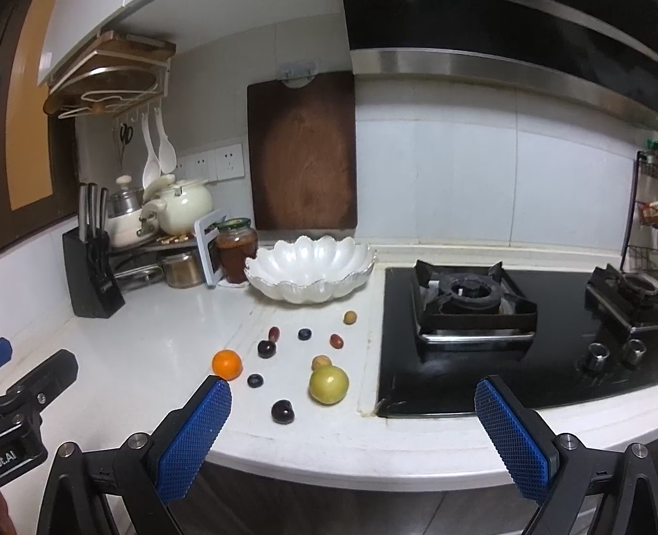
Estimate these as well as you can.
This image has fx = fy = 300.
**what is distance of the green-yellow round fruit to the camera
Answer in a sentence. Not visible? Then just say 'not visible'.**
It's about 32.7 centimetres away.

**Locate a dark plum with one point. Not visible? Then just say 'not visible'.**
(281, 411)

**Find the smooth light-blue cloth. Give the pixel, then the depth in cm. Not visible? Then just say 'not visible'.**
not visible

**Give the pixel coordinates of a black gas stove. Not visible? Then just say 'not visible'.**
(518, 323)

